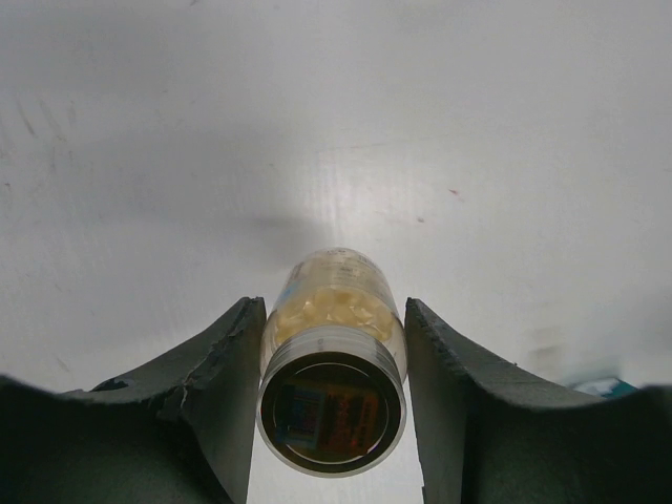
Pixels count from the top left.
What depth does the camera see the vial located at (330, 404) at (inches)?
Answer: 4.3 inches
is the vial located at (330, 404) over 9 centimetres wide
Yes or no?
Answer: No
